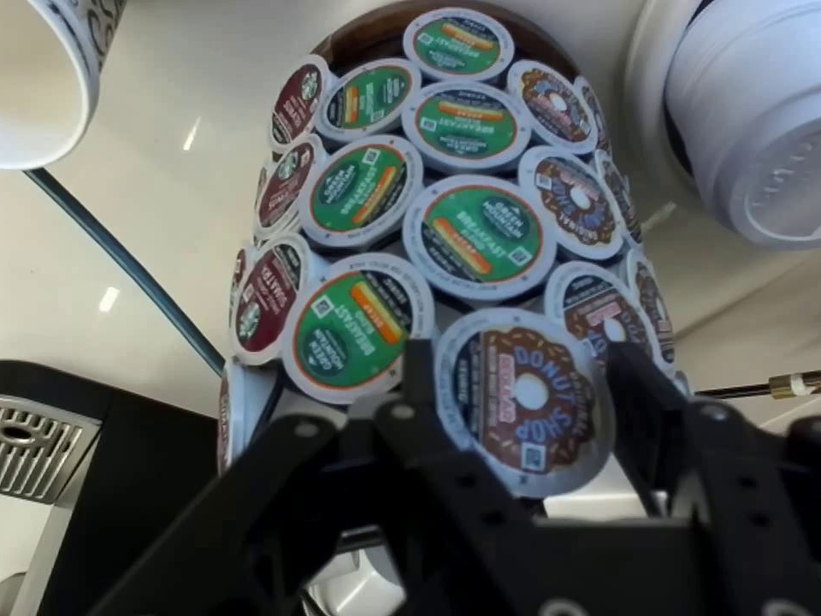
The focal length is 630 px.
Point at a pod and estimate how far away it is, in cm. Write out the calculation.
Location: (520, 382)
Endpoints: (446, 331), (602, 465)
Apparent size = √((602 − 446)² + (465 − 331)²) = 206 px
Real size ≈ 5.7 cm
Distance from the camera = focal length × real size / apparent size = 630 × 5.7 / 206 = 17.4 cm
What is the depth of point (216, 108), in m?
0.375
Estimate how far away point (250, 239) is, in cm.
45.6
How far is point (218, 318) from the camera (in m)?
0.524
